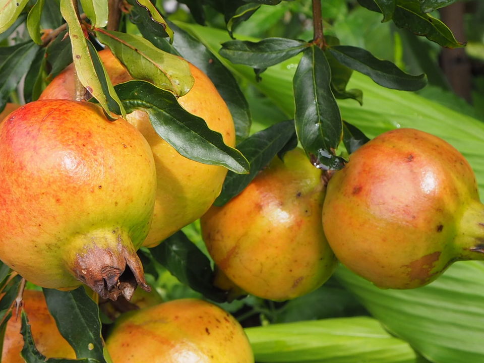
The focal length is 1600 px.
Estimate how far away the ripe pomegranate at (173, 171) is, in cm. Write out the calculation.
Opposite edges: (99, 51), (208, 209)
Real span ≈ 9.5 cm
Span in the image = √((208 - 99)² + (209 - 51)²) = 192 px
Depth = focal length × real span / span in the image = 1600 × 9.5 / 192 = 79.2 cm
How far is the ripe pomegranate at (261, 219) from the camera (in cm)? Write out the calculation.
Opposite edges: (290, 150), (290, 299)
Real span ≈ 8.0 cm
Span in the image = 299 - 150 = 149 px
Depth = focal length × real span / span in the image = 1600 × 8.0 / 149 = 85.9 cm
